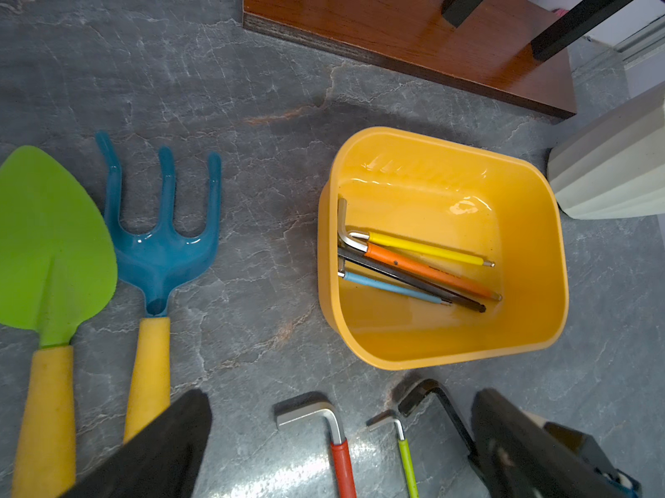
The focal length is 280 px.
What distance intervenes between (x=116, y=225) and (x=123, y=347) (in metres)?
0.077

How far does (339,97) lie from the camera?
27.2cm

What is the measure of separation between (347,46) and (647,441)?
631mm

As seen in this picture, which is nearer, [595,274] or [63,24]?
[63,24]

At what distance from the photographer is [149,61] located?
0.214 metres

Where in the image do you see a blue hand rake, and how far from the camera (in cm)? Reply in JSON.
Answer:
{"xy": [163, 242], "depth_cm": 19.7}

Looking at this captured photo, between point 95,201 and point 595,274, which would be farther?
point 595,274

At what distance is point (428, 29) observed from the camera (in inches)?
12.08

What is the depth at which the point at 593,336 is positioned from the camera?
1.232 ft

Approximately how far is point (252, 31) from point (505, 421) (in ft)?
1.003

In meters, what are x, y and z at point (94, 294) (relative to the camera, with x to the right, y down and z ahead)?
(-0.150, 0.027, 0.179)

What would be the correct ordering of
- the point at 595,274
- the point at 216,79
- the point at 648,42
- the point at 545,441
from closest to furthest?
the point at 545,441
the point at 216,79
the point at 595,274
the point at 648,42

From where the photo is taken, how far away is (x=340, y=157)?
7.54 inches

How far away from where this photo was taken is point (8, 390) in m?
0.166

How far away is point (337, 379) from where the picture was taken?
237 millimetres

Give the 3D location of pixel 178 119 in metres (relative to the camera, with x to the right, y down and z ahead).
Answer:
(-0.119, -0.094, 0.217)

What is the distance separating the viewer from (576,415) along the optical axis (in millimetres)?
343

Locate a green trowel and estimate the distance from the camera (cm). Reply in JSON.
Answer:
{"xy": [42, 242], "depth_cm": 17.4}

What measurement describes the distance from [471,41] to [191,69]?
1.032 feet
